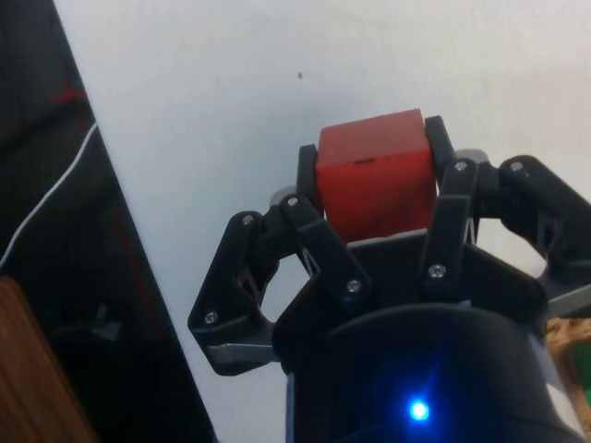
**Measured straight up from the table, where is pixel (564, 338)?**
around 0.6 inches

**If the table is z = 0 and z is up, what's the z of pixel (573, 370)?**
around 1.1 inches

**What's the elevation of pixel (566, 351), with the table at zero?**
around 0.7 inches

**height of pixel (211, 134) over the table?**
around 0.0 inches

